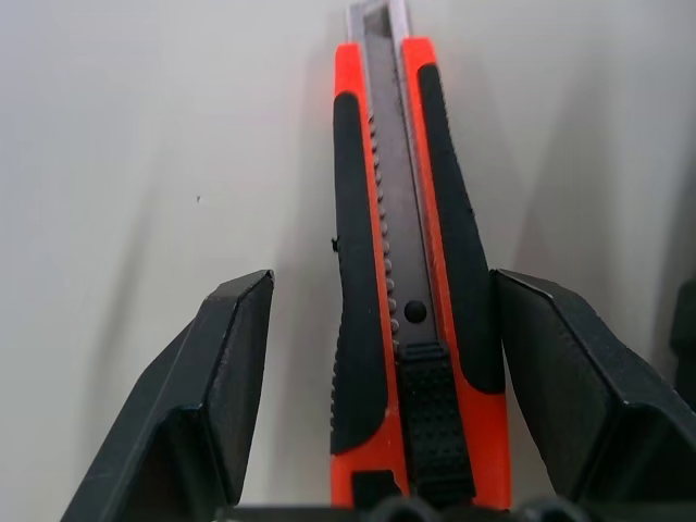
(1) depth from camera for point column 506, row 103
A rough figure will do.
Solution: Estimated at 123 millimetres.
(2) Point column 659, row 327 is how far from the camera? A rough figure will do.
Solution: Looks like 101 millimetres.
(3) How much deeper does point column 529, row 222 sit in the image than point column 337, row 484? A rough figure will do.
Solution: 32 millimetres behind.
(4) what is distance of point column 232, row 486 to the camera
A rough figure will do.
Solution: Depth: 68 millimetres.
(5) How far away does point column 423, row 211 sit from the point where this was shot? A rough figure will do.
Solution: Around 101 millimetres.
